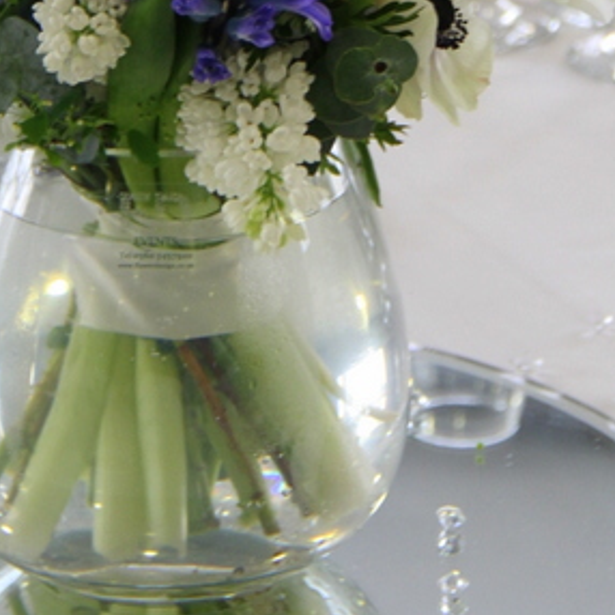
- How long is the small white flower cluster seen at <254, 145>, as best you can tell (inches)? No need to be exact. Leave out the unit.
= 2
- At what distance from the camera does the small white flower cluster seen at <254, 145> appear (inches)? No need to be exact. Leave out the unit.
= 36
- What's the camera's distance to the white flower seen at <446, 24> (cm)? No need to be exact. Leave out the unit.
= 96
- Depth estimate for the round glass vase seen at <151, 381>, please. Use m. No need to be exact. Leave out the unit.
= 0.97
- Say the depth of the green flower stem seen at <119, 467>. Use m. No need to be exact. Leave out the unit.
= 0.97
